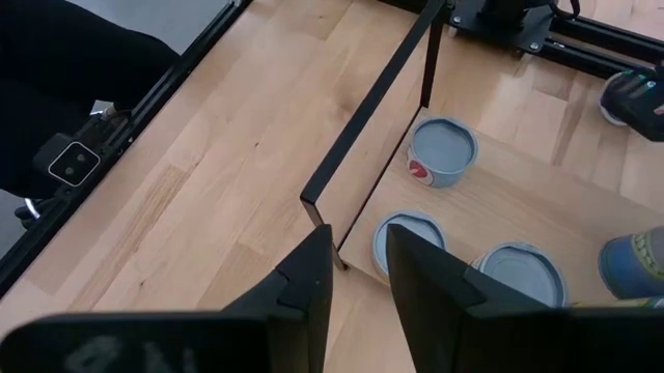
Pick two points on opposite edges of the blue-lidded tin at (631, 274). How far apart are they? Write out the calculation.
Real size ≈ 5.4 cm
Edges: (631, 235), (631, 297)
Size in pixels = 297 - 235 = 62 px
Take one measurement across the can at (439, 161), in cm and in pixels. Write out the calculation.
Real size ≈ 7.2 cm
Edges: (433, 187), (451, 118)
Size in pixels = sqrt((451 - 433)^2 + (187 - 118)^2) = 71 px
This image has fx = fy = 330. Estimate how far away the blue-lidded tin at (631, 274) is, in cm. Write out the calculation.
Distance = focal length * real size / size in pixels = 330 * 5.4 / 62 = 28.7 cm
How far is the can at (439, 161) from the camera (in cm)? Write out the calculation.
Distance = focal length * real size / size in pixels = 330 * 7.2 / 71 = 33.5 cm
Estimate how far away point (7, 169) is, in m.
0.56
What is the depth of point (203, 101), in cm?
43.5
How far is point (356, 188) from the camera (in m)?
0.38
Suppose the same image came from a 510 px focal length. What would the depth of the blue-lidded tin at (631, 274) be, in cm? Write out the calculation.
Distance = focal length * real size / size in pixels = 510 * 5.4 / 62 = 44.4 cm
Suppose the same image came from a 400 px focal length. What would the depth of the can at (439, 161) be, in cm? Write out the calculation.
Distance = focal length * real size / size in pixels = 400 * 7.2 / 71 = 40.6 cm
